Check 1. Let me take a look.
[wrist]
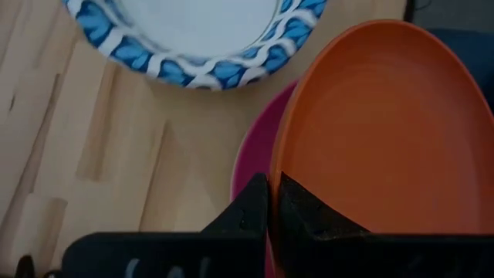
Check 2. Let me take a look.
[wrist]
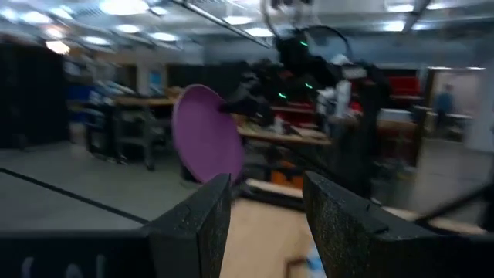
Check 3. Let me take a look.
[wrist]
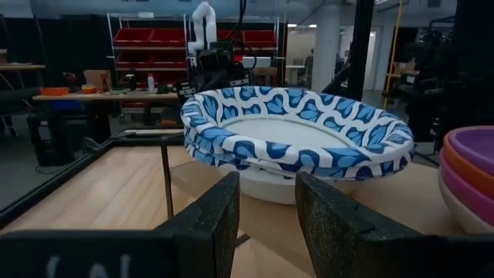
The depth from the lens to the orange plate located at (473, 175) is 12.0 cm.
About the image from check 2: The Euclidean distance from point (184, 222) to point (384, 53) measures 540.0 cm.
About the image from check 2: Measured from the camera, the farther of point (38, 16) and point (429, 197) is point (38, 16).
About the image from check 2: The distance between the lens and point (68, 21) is 474.9 cm.
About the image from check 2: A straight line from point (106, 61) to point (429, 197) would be 594.0 cm long.
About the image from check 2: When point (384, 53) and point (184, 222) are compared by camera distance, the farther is point (384, 53).
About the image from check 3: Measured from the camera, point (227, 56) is 58.3 cm away.
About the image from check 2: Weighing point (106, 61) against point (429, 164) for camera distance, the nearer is point (429, 164).
